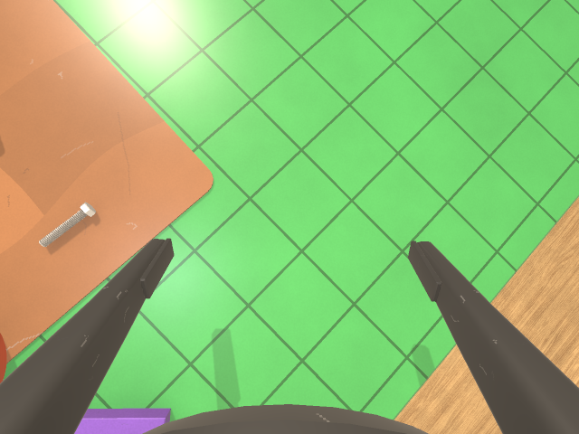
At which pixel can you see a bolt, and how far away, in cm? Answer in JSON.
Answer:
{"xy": [68, 224], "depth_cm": 14.9}

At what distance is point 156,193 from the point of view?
0.524 ft

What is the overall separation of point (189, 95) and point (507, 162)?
0.18 meters

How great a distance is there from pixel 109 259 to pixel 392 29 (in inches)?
7.64

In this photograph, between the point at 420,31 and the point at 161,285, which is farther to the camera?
the point at 420,31

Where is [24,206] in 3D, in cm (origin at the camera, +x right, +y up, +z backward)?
(-12.4, 0.5, -15.3)

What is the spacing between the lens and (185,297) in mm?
156

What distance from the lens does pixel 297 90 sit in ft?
0.57

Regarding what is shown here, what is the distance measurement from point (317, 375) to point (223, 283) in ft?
0.21

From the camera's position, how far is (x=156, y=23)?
17.2cm

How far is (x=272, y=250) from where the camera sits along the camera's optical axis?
0.16m

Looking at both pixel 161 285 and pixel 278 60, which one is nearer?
pixel 161 285

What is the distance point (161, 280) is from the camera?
0.16 m

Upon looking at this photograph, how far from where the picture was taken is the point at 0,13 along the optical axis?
0.16 m

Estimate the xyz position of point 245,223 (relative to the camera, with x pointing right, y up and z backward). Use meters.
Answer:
(-0.022, -0.003, -0.163)

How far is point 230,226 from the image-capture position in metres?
0.16

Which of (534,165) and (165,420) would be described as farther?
(534,165)

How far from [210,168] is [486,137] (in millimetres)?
153
